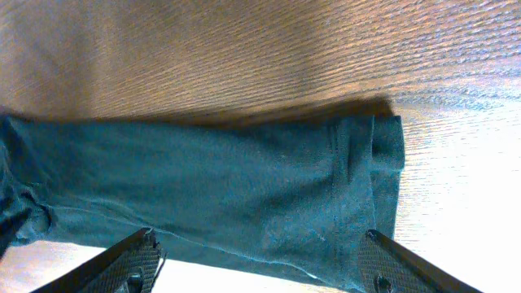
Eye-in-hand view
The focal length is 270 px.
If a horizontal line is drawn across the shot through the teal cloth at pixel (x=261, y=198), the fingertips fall below it.
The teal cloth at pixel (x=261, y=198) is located 4in from the end effector's fingertips.
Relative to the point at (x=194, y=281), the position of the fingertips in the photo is higher.
